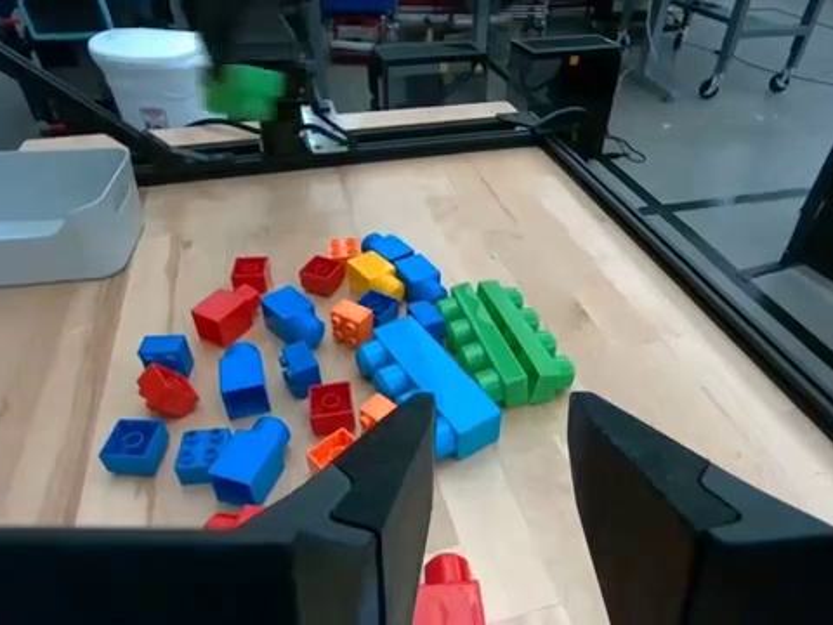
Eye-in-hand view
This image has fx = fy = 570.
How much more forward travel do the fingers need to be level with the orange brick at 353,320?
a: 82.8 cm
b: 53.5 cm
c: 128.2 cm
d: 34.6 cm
d
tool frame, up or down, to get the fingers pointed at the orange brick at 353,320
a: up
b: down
b
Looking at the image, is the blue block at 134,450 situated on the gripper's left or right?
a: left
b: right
a
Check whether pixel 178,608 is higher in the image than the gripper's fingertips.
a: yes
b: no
b
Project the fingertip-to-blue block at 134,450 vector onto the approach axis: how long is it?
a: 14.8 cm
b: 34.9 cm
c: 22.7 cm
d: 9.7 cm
c
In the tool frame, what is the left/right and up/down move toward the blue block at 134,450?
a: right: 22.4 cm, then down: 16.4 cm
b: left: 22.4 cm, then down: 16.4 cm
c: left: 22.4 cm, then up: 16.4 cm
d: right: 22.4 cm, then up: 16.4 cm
b
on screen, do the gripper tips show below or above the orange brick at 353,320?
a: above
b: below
b
